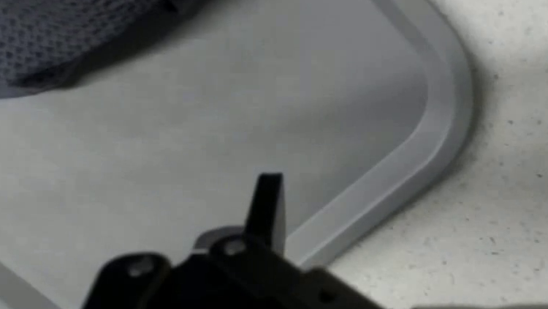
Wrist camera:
### Does the spot at (311, 83) sit beyond the 7 inches mark from the camera?
A) No
B) Yes
B

### Find the depth of the spot at (146, 105).
A) 26.3 inches
B) 11.3 inches
C) 17.3 inches
D) 40.0 inches
B

### The spot at (26, 195) is how far from the camera?
A) 7.1 inches
B) 12.7 inches
C) 4.0 inches
D) 2.2 inches
B

### Camera distance of the spot at (218, 129)?
A) 19.4 inches
B) 6.6 inches
C) 11.3 inches
D) 3.8 inches
C

